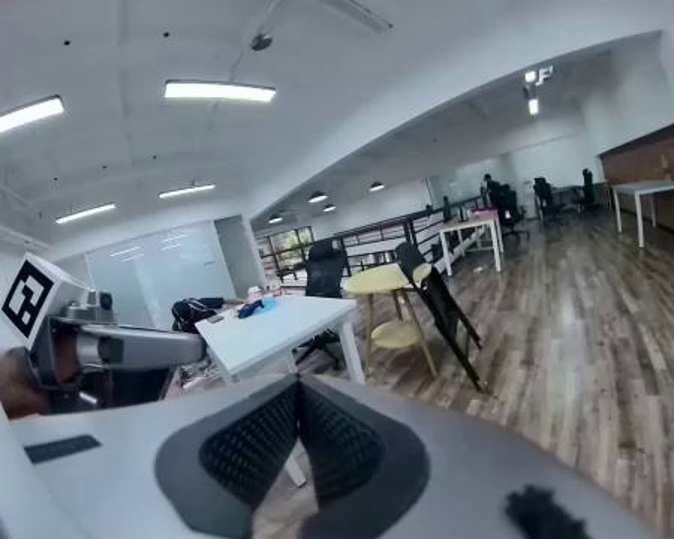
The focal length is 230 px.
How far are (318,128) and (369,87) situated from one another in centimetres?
115.9

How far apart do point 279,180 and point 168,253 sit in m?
3.22

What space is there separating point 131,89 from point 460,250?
19.283 feet

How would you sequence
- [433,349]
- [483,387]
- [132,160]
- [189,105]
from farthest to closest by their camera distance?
1. [132,160]
2. [189,105]
3. [433,349]
4. [483,387]

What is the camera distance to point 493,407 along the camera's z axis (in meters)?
1.01

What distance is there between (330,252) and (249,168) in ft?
15.23

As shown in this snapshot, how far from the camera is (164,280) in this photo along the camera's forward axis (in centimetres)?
441.8

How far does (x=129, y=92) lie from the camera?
67.10 inches

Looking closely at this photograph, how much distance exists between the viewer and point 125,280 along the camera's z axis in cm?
382.3

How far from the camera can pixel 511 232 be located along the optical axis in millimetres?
4339

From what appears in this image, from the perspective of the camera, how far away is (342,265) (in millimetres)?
2131

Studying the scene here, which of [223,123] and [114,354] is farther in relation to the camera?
[223,123]

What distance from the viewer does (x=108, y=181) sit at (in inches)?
121.63

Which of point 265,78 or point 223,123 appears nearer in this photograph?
point 265,78

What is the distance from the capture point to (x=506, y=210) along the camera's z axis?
4.04 meters

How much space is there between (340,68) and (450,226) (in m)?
2.86

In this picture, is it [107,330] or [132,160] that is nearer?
[107,330]

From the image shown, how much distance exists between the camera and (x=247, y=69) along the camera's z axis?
2.26 m

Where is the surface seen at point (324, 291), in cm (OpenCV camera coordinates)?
(-11.9, 21.0, 216.1)

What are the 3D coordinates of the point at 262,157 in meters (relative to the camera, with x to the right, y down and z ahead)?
(-1.727, -2.692, 4.840)

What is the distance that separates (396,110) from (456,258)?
8.809 ft

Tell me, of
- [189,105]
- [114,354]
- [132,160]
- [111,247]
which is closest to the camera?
[114,354]

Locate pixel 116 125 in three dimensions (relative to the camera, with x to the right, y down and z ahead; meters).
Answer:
(-3.315, -2.244, 2.082)
